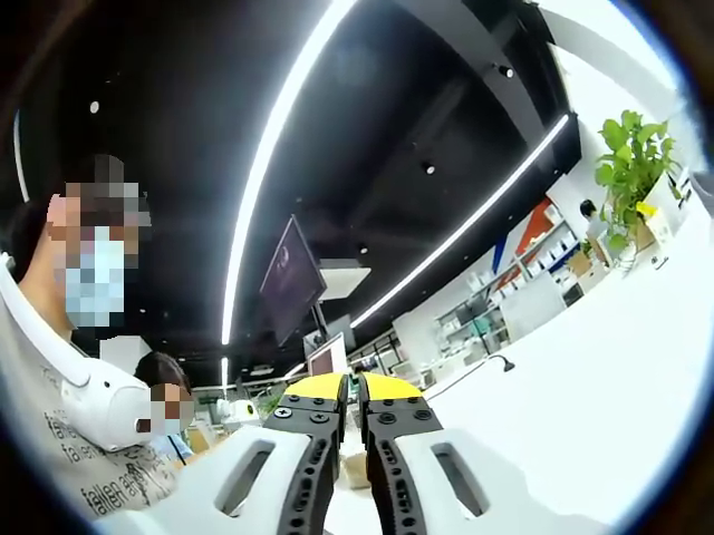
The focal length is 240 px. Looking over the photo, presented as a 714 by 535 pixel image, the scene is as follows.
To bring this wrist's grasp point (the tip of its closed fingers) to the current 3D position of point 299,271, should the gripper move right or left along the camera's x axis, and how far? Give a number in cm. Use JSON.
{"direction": "left", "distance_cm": 22.9}

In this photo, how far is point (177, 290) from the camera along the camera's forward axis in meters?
3.012

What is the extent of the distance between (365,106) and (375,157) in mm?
670

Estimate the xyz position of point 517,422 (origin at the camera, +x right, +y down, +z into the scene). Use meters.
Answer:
(0.213, 0.204, 0.199)

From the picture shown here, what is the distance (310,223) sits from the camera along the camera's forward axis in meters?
3.039

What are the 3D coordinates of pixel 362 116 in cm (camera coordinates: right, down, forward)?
(8.2, -150.5, 201.7)

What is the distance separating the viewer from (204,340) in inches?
174.51

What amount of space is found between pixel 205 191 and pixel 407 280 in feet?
12.403

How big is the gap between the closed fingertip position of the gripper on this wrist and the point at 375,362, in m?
5.377

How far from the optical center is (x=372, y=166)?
259.3 cm

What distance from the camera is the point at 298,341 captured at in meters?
5.256

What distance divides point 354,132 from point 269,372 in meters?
5.583

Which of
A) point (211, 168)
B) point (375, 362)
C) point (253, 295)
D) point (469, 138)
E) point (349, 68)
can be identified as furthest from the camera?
point (375, 362)

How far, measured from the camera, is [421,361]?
16.260ft

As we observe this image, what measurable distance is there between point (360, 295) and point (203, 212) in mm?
3534

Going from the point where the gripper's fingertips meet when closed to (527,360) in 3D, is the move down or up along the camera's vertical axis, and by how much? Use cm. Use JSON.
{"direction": "down", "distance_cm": 20.3}

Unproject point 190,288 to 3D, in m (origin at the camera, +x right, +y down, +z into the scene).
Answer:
(-2.608, 0.345, 3.096)

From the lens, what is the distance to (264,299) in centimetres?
124.3

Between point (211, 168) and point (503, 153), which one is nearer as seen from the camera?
point (211, 168)

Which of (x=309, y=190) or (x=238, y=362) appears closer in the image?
(x=309, y=190)

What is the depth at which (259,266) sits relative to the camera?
335.7 centimetres

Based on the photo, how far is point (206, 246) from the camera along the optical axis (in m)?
2.651

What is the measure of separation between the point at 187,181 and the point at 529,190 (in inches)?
226.58

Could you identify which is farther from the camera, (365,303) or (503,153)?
(365,303)

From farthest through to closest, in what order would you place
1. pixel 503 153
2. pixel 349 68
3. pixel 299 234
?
pixel 503 153 → pixel 349 68 → pixel 299 234

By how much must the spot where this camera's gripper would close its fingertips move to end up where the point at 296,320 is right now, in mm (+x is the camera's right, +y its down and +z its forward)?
(-262, 179, 858)

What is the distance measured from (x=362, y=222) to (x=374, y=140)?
4.100 ft
